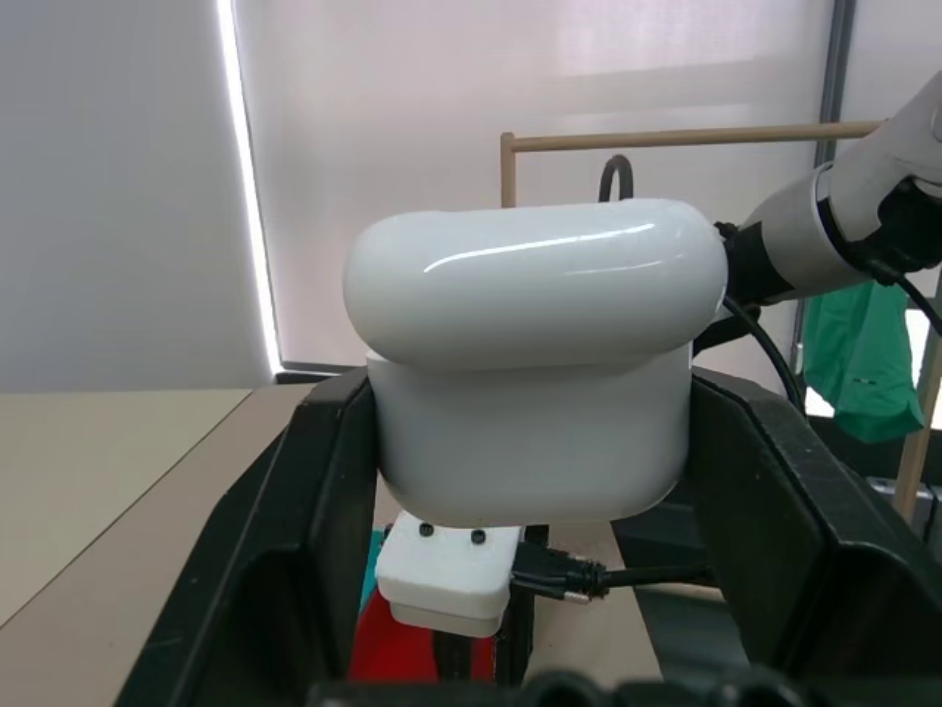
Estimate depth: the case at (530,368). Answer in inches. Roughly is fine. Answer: 3 in.
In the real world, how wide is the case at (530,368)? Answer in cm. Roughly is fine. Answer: 5 cm.
